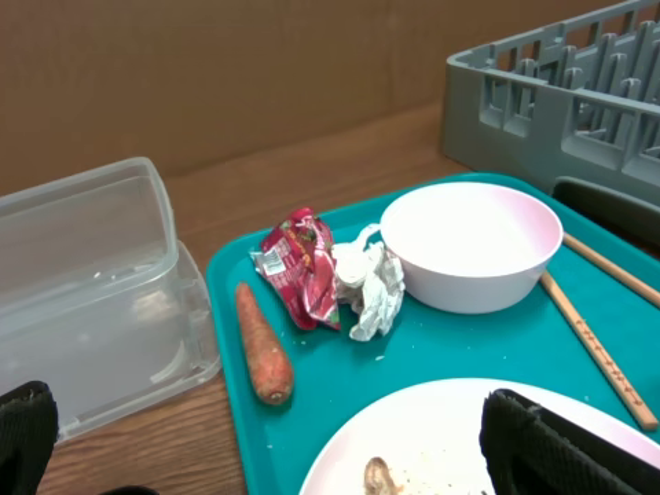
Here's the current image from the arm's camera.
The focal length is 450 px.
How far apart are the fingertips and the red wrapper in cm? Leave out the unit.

29.4

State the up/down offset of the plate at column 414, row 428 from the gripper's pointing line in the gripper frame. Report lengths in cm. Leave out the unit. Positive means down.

12.1

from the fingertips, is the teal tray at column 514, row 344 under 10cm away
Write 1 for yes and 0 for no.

0

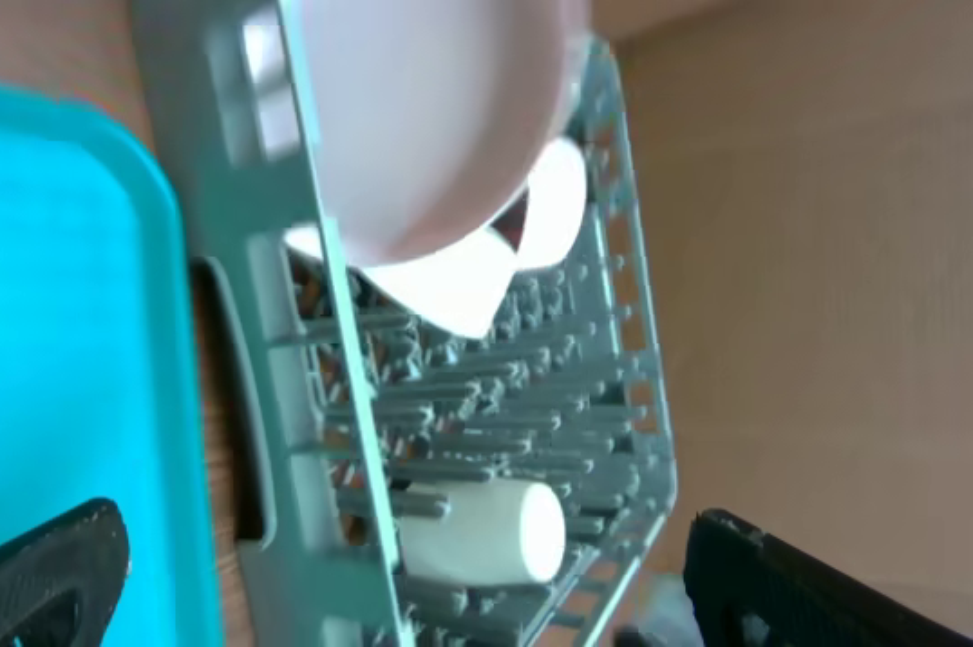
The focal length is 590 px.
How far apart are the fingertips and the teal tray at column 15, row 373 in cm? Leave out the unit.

21.9

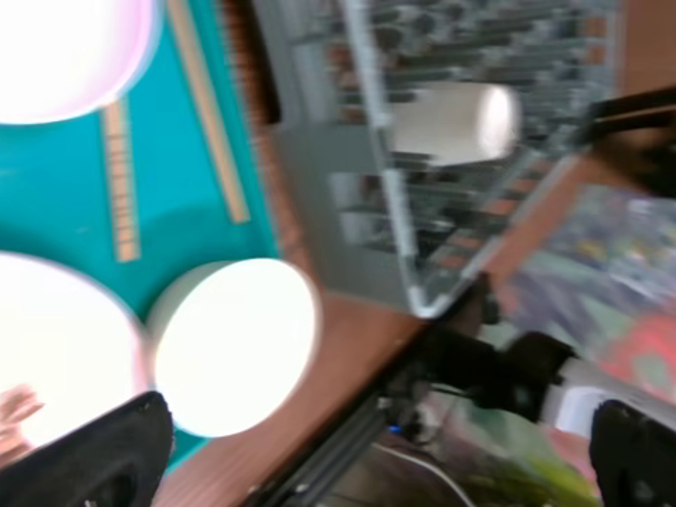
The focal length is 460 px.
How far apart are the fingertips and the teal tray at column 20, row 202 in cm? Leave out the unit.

23.3

